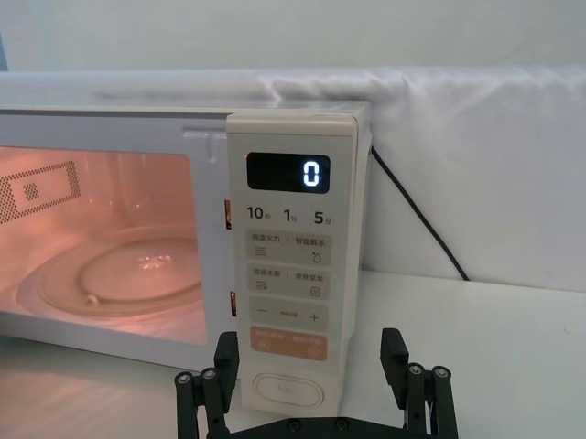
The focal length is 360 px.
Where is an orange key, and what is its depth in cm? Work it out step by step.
Position in the image: (288, 346)
Endpoints: (250, 337), (327, 349)
Apparent size = sqrt((327 - 250)^2 + (349 - 337)^2) = 78 px
Real size ≈ 5.8 cm
Depth = focal length * real size / apparent size = 360 * 5.8 / 78 = 26.8 cm
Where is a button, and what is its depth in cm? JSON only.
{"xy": [288, 390], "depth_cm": 28.4}
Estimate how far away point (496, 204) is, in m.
0.484
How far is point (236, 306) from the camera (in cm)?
26.7
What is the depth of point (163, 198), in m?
0.592
